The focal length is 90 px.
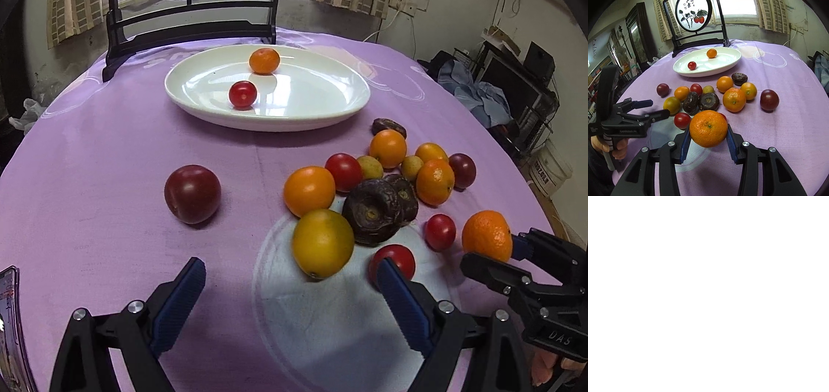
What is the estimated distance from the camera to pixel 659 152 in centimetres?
6.5

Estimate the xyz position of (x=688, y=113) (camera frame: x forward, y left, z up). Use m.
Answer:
(0.182, 0.041, -0.021)

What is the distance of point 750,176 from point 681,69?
0.37 meters

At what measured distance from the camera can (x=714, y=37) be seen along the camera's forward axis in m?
0.95

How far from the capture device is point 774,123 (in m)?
0.14

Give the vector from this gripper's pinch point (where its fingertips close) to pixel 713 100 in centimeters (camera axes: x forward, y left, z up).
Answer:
(5.1, -0.7, 4.0)

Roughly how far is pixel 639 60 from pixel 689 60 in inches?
69.85

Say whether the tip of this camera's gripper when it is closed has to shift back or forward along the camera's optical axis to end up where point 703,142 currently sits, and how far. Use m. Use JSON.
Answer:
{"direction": "back", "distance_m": 0.038}

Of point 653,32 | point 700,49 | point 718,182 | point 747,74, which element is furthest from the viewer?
point 653,32

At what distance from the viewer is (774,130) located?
127mm

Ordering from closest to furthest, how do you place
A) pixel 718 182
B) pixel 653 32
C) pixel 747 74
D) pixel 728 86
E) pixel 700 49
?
pixel 718 182 < pixel 728 86 < pixel 747 74 < pixel 700 49 < pixel 653 32

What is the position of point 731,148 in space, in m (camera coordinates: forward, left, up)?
(0.080, -0.022, -0.045)

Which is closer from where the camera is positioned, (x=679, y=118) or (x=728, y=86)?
(x=679, y=118)

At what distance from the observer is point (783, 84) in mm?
186

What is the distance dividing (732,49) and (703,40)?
0.24 metres

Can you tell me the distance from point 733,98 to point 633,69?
2091 mm

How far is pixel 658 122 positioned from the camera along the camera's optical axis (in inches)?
7.61

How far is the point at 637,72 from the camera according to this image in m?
1.40

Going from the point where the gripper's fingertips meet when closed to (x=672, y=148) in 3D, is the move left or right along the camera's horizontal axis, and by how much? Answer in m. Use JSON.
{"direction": "left", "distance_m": 0.032}

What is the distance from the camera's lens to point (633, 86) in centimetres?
38.2

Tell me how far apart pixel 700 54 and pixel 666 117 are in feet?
1.18

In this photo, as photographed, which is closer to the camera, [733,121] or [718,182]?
[718,182]

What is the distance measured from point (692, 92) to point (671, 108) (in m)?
0.06

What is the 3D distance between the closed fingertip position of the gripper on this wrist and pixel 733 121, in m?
0.05

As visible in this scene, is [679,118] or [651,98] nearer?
[679,118]

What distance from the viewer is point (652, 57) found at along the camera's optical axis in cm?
127.1

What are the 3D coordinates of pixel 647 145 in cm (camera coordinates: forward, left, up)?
(15.3, 13.5, -9.4)
